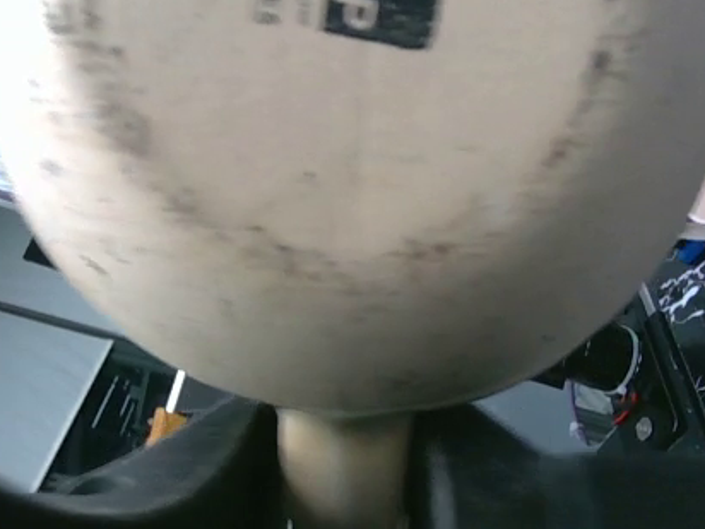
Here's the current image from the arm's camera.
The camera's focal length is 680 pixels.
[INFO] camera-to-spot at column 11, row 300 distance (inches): 119.7
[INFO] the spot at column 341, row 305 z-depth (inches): 2.7
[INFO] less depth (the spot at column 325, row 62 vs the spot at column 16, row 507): spot at column 16, row 507
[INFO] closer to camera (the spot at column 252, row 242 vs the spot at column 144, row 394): spot at column 252, row 242
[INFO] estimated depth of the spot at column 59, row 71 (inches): 2.6
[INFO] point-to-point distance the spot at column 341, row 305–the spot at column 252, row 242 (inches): 0.4
